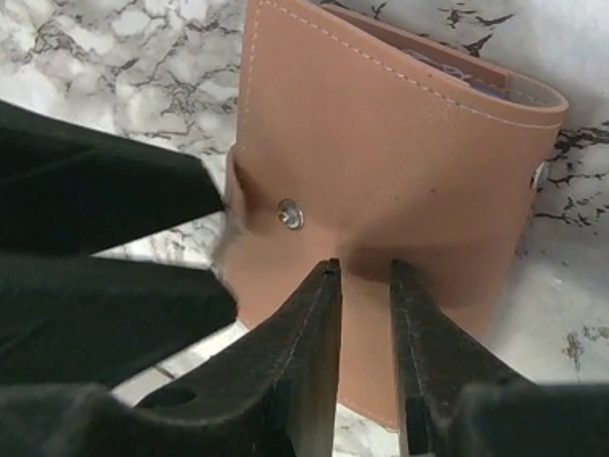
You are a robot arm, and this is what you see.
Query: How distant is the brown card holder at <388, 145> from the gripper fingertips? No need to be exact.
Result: 3 centimeters
